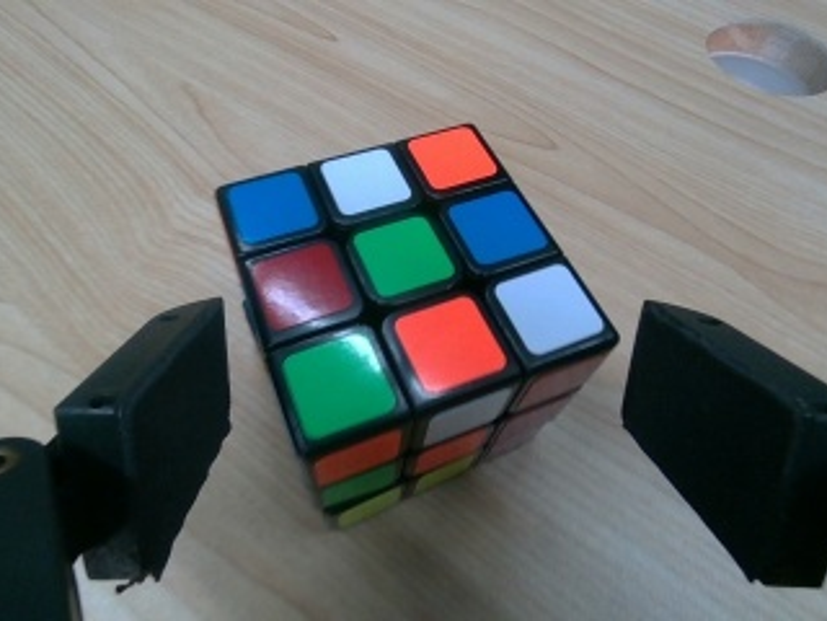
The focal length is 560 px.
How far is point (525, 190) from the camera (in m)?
0.183
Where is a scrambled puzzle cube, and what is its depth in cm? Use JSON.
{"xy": [435, 332], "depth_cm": 9.2}
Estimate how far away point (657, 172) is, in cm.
18.8
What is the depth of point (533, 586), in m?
0.123
